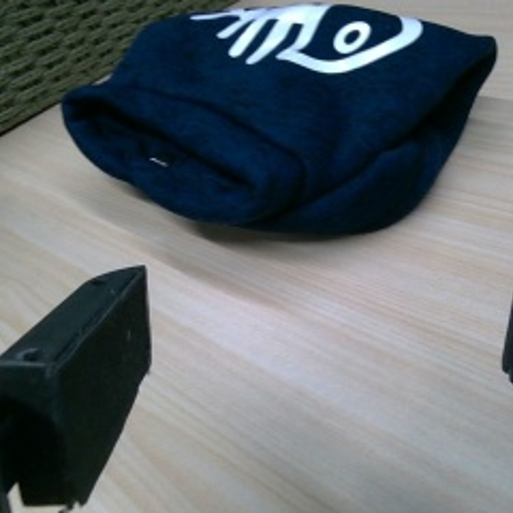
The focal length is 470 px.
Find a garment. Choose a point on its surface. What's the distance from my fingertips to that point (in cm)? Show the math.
Where the fingertips would meet: at (318, 283), depth ≈ 11.2 cm
Garment: at (289, 118), depth ≈ 21.1 cm
Ahead = object depth - fingertip depth = 21.1 - 11.2 = 9.9 cm
Right of the fingertips ≈ -0.5 cm
Down from the fingertips ≈ -6.9 cm
Straight-line distance = √(ahead² + right² + down²) = √(9.9² + (-0.5)² + (-6.9)²) = 12.1 cm
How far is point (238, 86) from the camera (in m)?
0.237
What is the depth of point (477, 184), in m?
0.217
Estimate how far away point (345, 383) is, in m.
0.157
